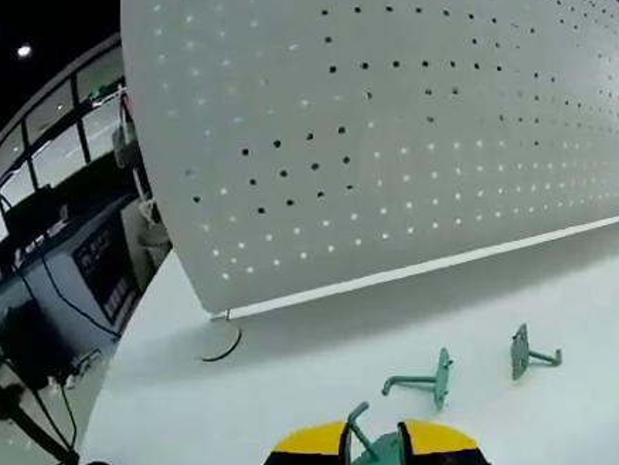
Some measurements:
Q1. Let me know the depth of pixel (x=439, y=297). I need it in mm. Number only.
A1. 252

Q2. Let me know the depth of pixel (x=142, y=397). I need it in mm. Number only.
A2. 219

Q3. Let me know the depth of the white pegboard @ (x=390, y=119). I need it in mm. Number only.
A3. 231

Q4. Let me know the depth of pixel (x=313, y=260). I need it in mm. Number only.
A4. 278

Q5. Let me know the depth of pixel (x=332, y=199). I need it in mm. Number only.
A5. 256

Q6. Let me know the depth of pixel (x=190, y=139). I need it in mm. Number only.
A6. 226

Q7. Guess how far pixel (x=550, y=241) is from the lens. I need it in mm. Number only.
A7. 286

